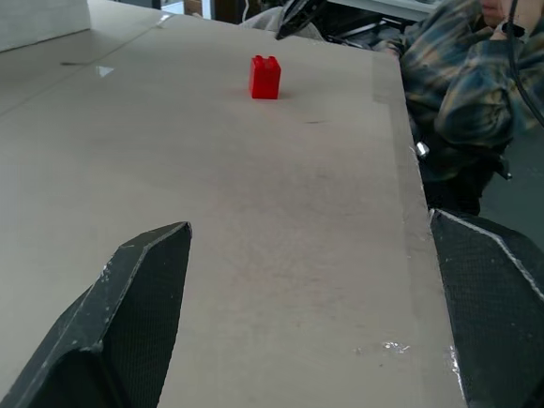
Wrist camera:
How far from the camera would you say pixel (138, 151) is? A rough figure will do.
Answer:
around 308mm
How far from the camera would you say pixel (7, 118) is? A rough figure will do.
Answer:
around 325mm
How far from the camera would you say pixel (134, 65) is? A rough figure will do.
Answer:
around 453mm
